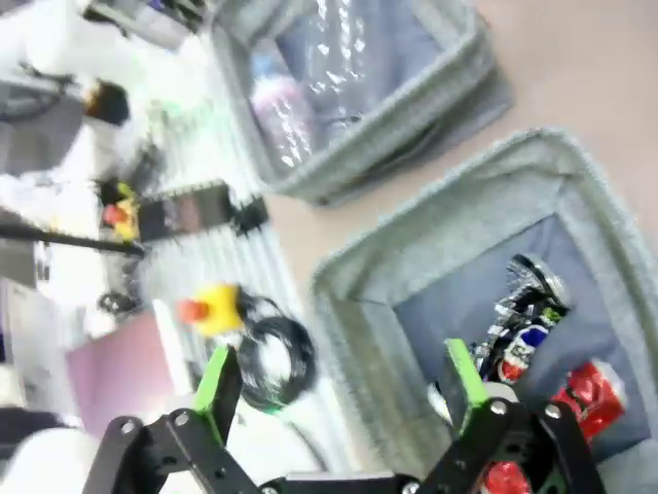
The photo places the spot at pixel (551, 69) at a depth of 258 millimeters.
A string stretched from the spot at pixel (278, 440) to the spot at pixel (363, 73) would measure 495 millimeters.
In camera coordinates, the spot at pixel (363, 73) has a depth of 356 millimeters.
